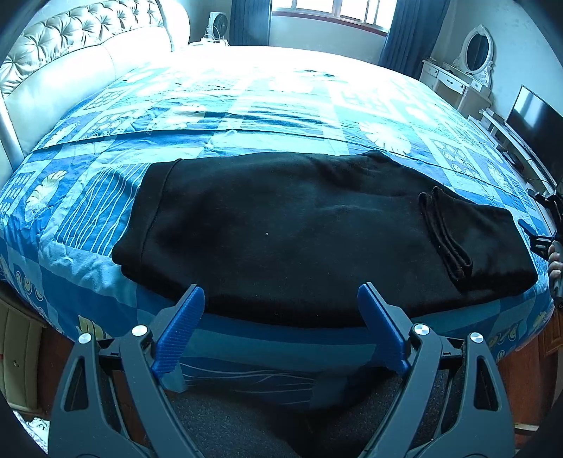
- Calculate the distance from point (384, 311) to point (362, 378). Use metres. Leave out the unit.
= 0.180
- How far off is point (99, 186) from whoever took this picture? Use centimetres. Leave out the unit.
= 23.7
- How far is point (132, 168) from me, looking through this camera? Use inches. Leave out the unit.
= 10.2
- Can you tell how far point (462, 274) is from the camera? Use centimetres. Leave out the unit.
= 16.9
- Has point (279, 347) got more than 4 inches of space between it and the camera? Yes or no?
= yes
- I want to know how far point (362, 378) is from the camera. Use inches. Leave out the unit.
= 7.5
